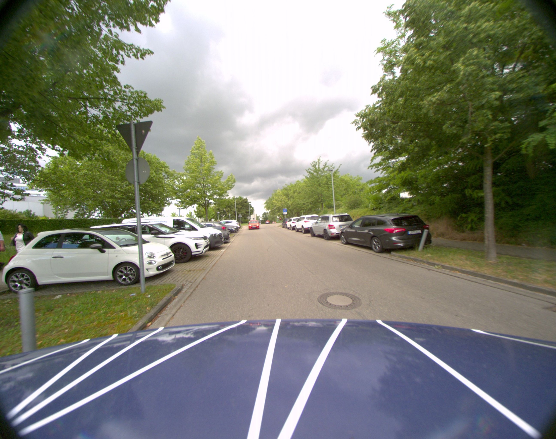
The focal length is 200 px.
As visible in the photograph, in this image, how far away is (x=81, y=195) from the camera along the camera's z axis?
20416 mm

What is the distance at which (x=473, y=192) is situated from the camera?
7774mm

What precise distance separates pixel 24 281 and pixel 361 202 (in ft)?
71.4

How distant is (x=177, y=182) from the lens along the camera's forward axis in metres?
17.7

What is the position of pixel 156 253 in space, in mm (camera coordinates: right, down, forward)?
(-3570, 911, 5673)

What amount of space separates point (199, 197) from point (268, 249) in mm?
9457

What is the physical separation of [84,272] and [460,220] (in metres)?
13.9

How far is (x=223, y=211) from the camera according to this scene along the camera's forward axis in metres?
66.4

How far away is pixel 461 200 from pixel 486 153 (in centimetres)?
479

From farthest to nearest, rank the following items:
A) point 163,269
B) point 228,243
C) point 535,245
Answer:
1. point 228,243
2. point 535,245
3. point 163,269

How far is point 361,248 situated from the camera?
9447 millimetres

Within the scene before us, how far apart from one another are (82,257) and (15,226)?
20042mm

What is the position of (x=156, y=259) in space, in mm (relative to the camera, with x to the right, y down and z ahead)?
(-3388, 1036, 5400)

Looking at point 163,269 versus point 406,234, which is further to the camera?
point 406,234

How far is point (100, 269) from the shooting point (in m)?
4.79

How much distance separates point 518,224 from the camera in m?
6.61

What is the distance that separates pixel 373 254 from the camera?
7985 mm

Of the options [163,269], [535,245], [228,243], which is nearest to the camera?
[163,269]

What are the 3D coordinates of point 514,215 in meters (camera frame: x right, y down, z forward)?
(8.37, -0.23, 6.94)

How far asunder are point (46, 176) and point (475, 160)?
2581 cm

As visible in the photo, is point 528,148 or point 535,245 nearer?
point 528,148

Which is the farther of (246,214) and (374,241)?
(246,214)

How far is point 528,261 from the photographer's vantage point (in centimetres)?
517
